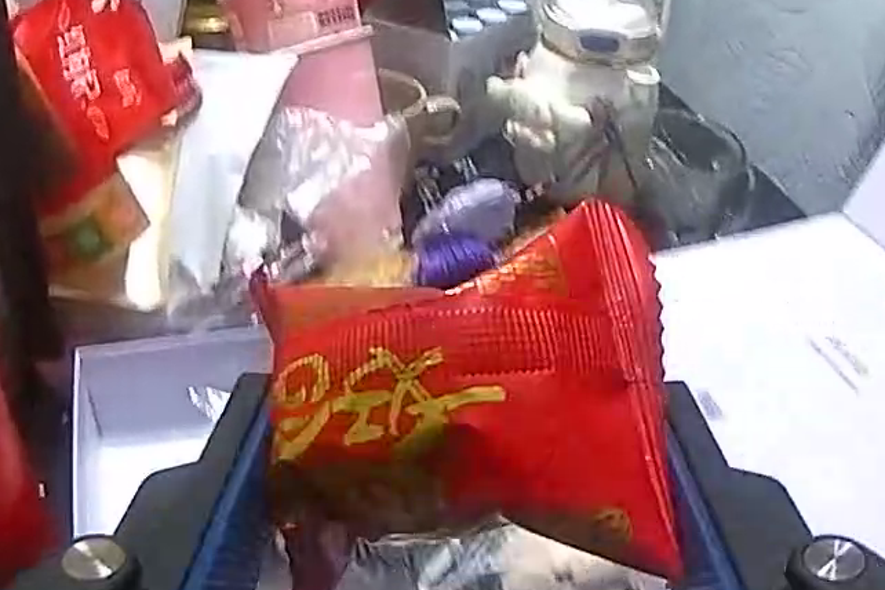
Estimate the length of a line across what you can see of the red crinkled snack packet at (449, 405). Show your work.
Actual span ≈ 4.9 cm
Opposite edges: (272, 421), (662, 388)
Apparent span = √((662 − 272)² + (421 − 388)²) = 391 px
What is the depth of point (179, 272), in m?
0.42
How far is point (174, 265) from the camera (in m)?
0.42
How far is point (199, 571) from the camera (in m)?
0.08
